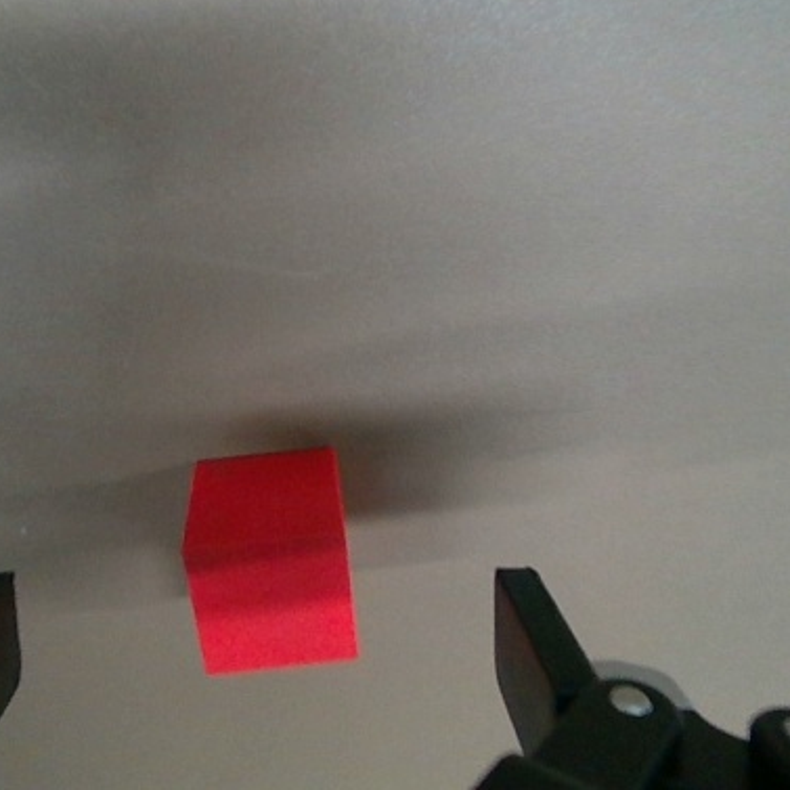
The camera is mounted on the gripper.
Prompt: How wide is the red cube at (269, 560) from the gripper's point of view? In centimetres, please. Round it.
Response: 4

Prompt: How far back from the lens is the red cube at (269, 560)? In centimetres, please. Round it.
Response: 17

